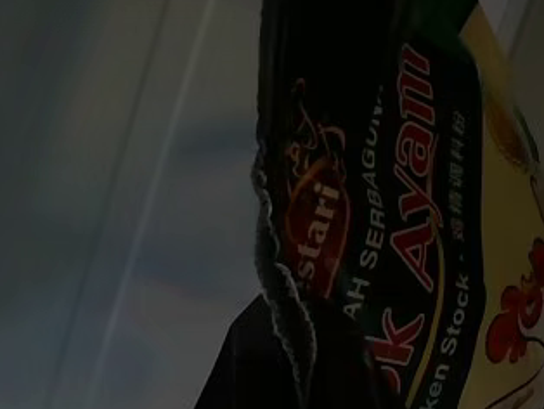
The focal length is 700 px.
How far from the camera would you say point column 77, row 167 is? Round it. 22 cm.
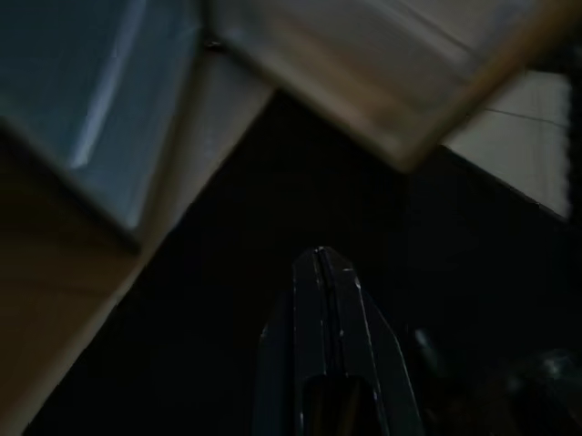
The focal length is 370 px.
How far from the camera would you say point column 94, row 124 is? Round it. 43 cm.
